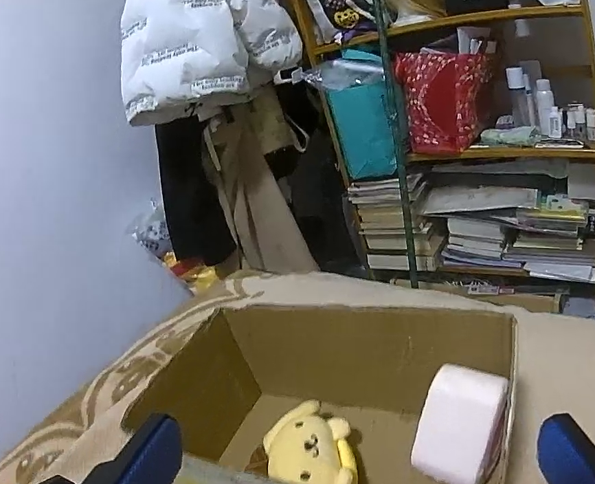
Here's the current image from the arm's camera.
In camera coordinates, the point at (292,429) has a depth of 0.297 m.
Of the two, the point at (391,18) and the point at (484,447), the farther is the point at (391,18).
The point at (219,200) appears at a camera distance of 1.223 m.
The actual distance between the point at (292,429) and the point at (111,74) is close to 1.316 m.
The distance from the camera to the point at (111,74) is 1.228 m.
